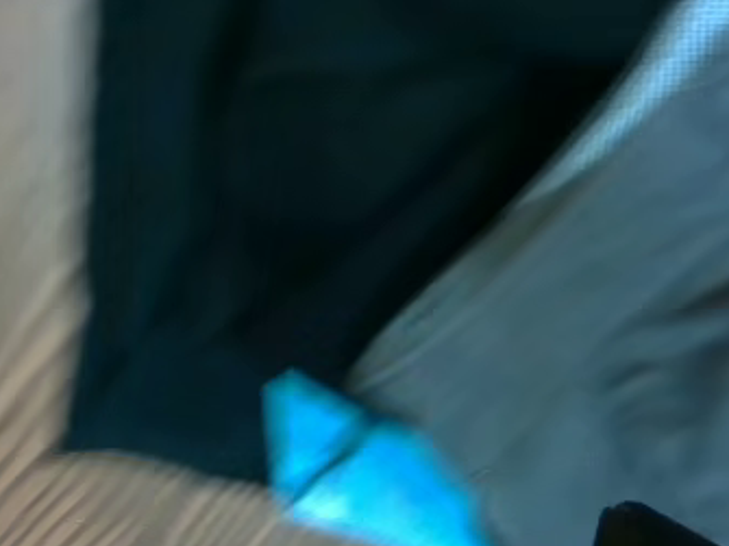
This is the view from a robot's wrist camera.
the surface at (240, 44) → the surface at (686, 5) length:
10.6 centimetres
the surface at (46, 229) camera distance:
21.4 centimetres
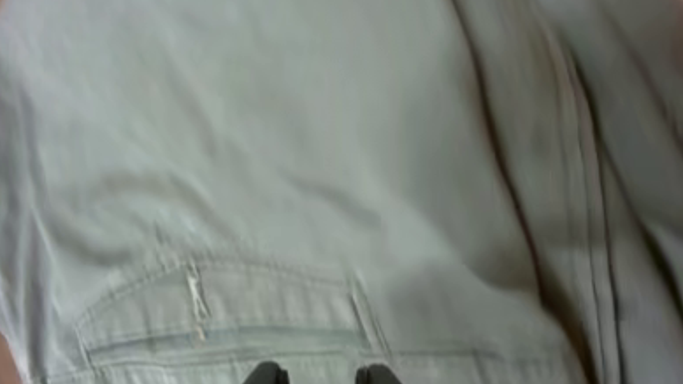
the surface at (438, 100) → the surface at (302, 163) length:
5.0 centimetres
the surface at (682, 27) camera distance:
12.4 centimetres
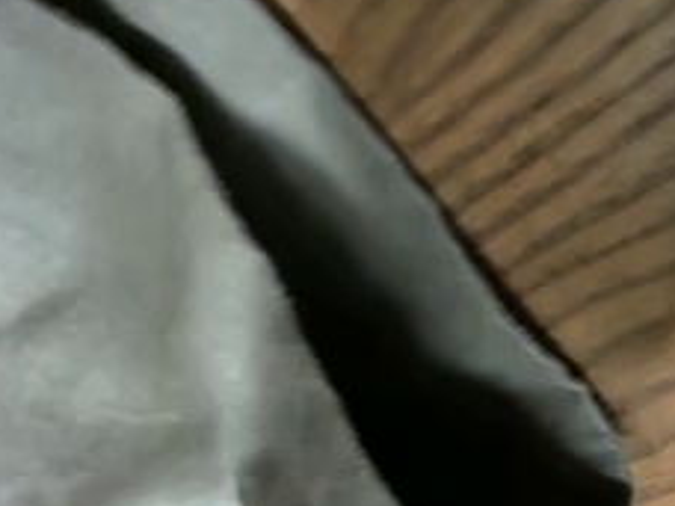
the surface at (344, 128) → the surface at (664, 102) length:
2.9 centimetres
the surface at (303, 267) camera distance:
10.7 centimetres
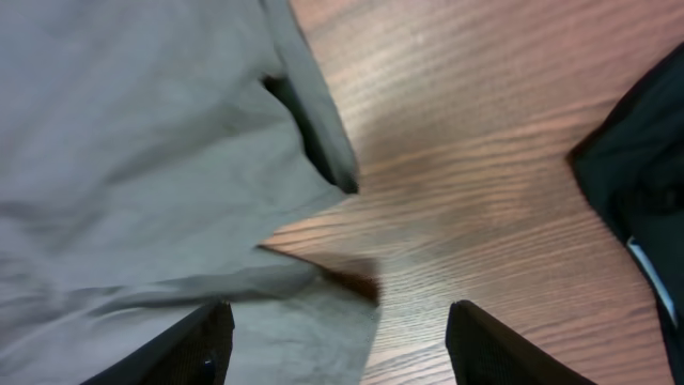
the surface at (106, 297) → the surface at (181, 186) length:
14.7 centimetres
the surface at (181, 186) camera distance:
29.9 centimetres
